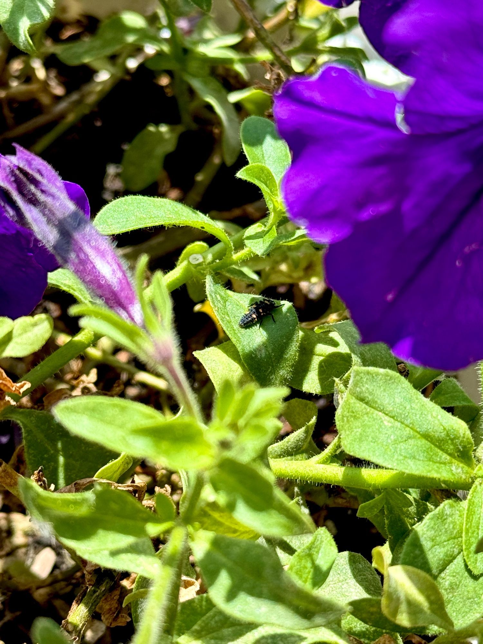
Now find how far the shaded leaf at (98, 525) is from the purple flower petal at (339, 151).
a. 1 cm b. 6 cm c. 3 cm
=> b. 6 cm
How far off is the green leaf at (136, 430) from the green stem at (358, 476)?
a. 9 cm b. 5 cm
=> b. 5 cm
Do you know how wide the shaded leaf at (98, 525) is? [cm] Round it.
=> 1 cm
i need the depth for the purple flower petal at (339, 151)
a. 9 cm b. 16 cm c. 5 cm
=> b. 16 cm
